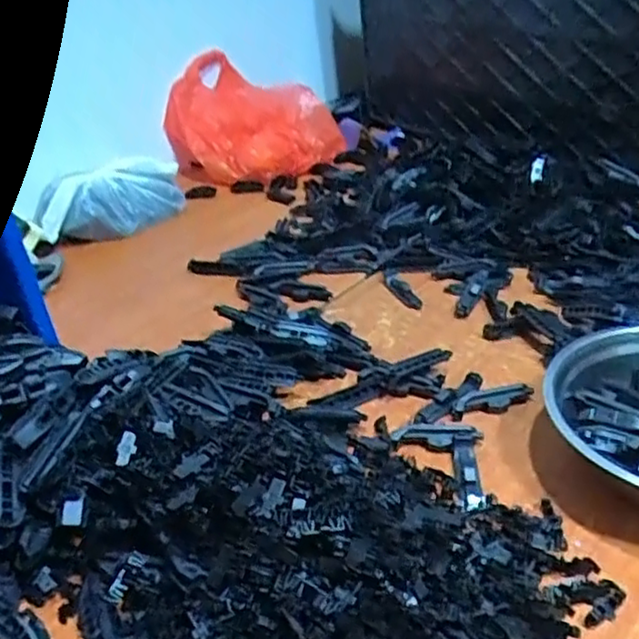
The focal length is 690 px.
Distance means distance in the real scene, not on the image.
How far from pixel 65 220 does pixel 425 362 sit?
581 mm

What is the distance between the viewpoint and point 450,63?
1155mm

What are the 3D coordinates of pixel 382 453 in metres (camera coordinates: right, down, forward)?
(0.051, 0.109, 0.561)

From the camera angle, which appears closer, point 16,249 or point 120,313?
point 16,249

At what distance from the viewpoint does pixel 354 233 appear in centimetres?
88.6

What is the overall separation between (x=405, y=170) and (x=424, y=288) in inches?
9.89

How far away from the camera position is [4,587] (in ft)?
1.526

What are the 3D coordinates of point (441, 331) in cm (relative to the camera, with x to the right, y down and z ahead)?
(12.7, 1.2, 71.9)

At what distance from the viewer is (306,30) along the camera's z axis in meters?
1.376

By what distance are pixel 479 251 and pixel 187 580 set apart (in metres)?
0.546

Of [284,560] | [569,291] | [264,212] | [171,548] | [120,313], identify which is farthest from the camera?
[264,212]

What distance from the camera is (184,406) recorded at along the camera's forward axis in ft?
1.915

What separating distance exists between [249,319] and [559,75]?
621 millimetres

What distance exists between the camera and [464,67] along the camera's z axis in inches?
44.60

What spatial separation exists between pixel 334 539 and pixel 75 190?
729mm

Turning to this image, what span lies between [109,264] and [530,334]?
55.4 cm

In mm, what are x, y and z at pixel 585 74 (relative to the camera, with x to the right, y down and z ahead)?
(366, -336, 950)

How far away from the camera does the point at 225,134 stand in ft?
3.841

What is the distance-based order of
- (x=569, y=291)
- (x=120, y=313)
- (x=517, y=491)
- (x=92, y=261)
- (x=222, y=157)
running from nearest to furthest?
(x=517, y=491), (x=569, y=291), (x=120, y=313), (x=92, y=261), (x=222, y=157)

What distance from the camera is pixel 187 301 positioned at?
831 mm

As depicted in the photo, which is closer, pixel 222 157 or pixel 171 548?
pixel 171 548

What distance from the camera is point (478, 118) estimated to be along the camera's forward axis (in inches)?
45.17

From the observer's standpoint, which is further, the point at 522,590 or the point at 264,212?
the point at 264,212
